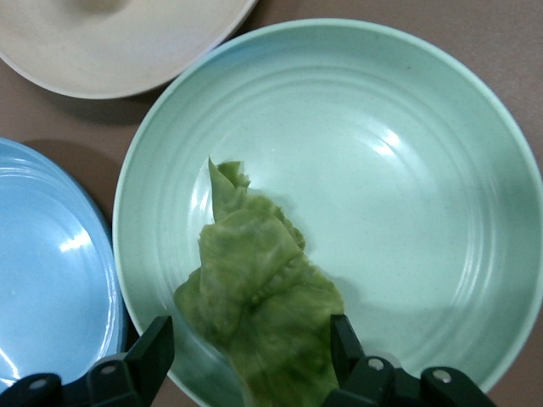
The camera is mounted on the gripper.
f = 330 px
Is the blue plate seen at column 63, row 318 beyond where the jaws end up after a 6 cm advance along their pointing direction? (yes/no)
No

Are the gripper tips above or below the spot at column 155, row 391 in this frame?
Above

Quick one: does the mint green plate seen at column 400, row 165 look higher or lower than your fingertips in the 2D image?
Higher

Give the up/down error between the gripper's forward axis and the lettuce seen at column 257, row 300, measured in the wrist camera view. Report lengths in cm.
Up by 1.7 cm

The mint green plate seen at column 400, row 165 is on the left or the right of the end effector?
Right

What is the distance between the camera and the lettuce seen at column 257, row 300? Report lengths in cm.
About 15.0 cm

